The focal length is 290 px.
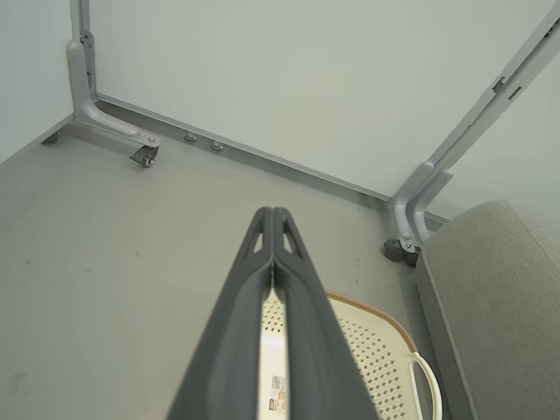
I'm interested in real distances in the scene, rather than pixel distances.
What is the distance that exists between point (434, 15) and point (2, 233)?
3.182ft

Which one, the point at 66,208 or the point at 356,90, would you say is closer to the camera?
the point at 66,208

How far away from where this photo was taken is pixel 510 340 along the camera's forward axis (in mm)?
468

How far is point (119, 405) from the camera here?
16.07 inches

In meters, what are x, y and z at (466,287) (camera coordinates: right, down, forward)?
(0.366, 0.151, 0.576)

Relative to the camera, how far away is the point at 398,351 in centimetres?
49.0

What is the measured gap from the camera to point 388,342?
50.7 cm

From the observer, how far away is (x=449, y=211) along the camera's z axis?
957mm

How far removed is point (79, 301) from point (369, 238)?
0.732 meters

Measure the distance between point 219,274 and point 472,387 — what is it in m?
0.500

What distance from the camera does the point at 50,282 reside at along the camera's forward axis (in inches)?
18.80

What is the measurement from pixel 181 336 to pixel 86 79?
59.8cm

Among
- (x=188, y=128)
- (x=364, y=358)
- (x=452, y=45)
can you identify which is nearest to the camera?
(x=364, y=358)

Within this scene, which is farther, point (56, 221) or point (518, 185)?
point (518, 185)

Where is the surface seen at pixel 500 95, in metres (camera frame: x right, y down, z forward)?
(0.543, -0.281, 0.705)

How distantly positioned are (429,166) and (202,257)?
675mm

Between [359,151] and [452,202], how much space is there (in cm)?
36.4

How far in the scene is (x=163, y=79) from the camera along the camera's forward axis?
71.0 centimetres

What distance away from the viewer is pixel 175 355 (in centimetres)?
48.0

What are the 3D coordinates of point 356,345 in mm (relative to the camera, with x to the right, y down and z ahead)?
(145, 255, 550)

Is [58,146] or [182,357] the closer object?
[182,357]

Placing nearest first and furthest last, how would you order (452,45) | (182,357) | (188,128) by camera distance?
(182,357)
(452,45)
(188,128)

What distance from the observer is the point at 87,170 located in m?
0.661
